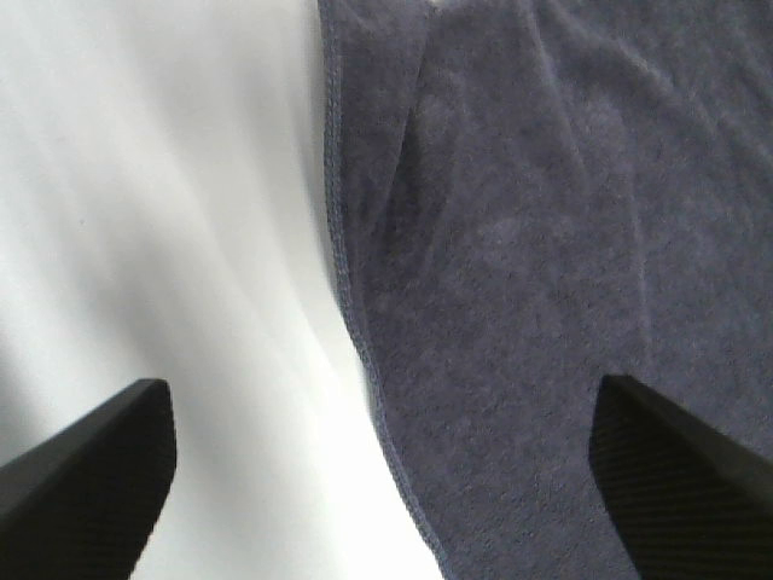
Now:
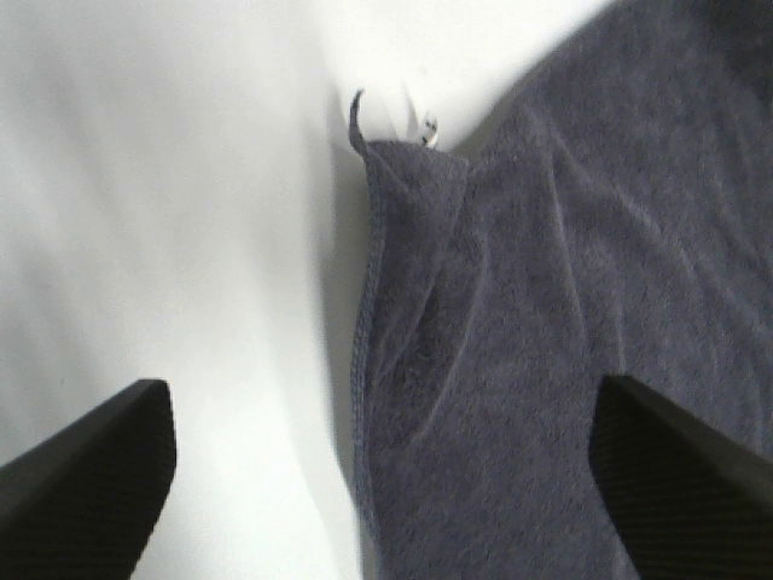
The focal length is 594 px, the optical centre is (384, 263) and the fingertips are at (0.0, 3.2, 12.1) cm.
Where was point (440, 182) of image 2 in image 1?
[399, 16]
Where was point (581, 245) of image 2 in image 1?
[581, 101]
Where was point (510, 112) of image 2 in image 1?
out of view
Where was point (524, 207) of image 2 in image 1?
[504, 52]
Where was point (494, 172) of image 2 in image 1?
[462, 10]
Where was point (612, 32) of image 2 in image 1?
out of view
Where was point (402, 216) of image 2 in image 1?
[358, 47]
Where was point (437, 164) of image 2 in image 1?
[397, 2]
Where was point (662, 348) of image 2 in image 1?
[684, 209]
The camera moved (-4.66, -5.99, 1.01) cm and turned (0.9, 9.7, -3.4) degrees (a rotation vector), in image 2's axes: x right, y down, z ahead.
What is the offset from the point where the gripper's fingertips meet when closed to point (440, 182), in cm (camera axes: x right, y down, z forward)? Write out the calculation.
In image 1: (399, 16)
Lens distortion: small
Without the rotation = (399, 16) rotated by (-0.9, -9.7, 3.4) degrees = (313, 23)
Disparity in y = 23 − 182 = -159 px
Pixels from centre = 23 − 263 = -240 px
Depth = (focal length × move down − pixels from centre × move ahead) / disparity = (594 × (-5.99) − (-240) × 1.01) / (-159) = (-3558.06 − (-242.4)) / (-159) = -3315.66 / (-159) = 20.9 cm
Right of the camera = (x − centre x) × depth / focal length = (440 − 384) × 20.9 / 594 = 2.0 cm
Down from the camera = (y − centre y) × depth / focal length = (182 − 263) × 20.9 / 594 = -2.8 cm
From the fingertips = (right, down, depth) − fingertips = (2.0, -2.8, 20.9) − (0.0, 3.2, 12.1) = (2.0, -6.0, 8.8) cm
Between the fingers? no
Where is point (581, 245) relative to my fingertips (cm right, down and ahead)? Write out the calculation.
In image 1: (581, 101)
Lens distortion: small
Without the rotation = (581, 101) rotated by (-0.9, -9.7, 3.4) degrees = (482, 126)
Disparity in y = 126 − 245 = -119 px
Pixels from centre = 126 − 263 = -137 px
Depth = (focal length × move down − pixels from centre × move ahead) / disparity = (594 × (-5.99) − (-137) × 1.01) / (-119) = (-3558.06 − (-138.37)) / (-119) = -3419.69 / (-119) = 28.7 cm
Right of the camera = (x − centre x) × depth / focal length = (581 − 384) × 28.7 / 594 = 9.5 cm
Down from the camera = (y − centre y) × depth / focal length = (245 − 263) × 28.7 / 594 = -0.9 cm
From the fingertips = (right, down, depth) − fingertips = (9.5, -0.9, 28.7) − (0.0, 3.2, 12.1) = (9.5, -4.1, 16.6) cm
Between the fingers? no
